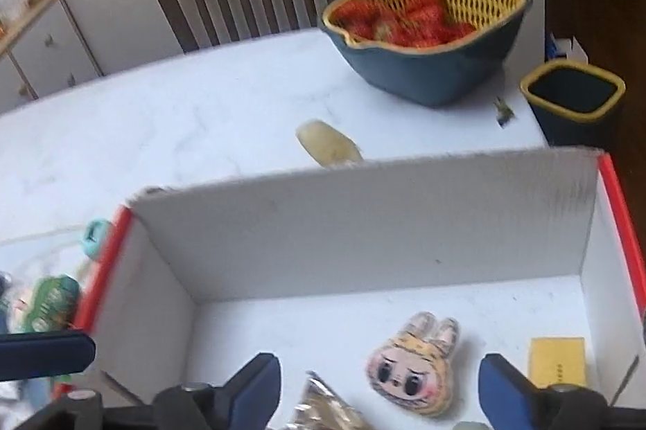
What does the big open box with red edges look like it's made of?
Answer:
It looks like it's made of cardboard.
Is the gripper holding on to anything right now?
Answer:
No, it doesn't seem to be holding anything
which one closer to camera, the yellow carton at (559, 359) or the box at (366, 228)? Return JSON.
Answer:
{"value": "yellow carton"}
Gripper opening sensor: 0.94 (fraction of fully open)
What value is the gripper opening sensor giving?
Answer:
The gripper opening sensor reads 0.94 of fully open.
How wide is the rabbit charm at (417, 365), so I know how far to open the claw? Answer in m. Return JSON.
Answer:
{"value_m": 0.05}
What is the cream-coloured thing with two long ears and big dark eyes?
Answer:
A small cartoon bunny-like figure
